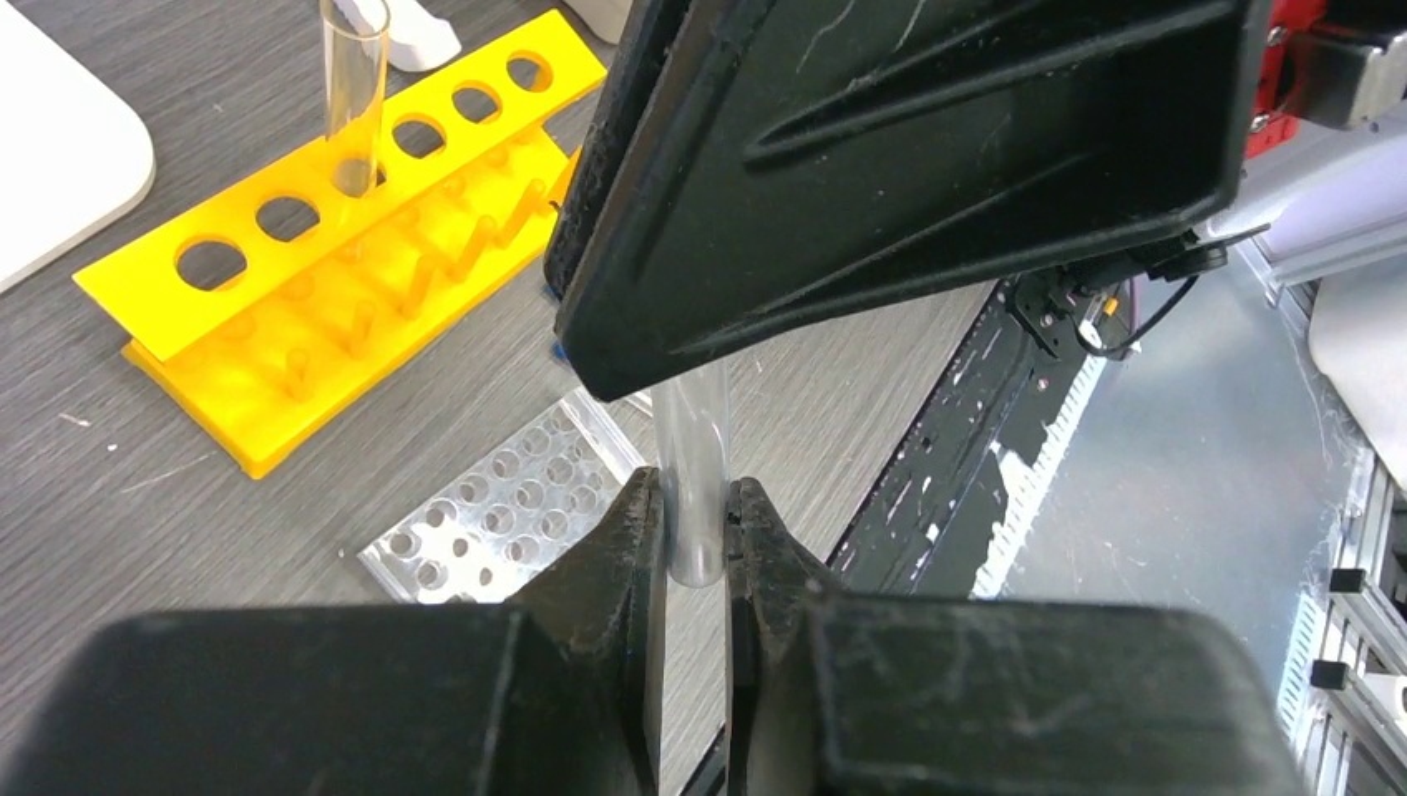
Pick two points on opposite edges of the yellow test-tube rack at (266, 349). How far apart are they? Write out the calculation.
Actual span ≈ 23.0 cm
Edge pixels: (157, 382), (541, 127)
Span in pixels = √((541 - 157)² + (382 - 127)²) = 461 px
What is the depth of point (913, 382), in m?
0.530
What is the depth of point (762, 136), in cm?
7.7
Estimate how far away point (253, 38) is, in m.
0.361
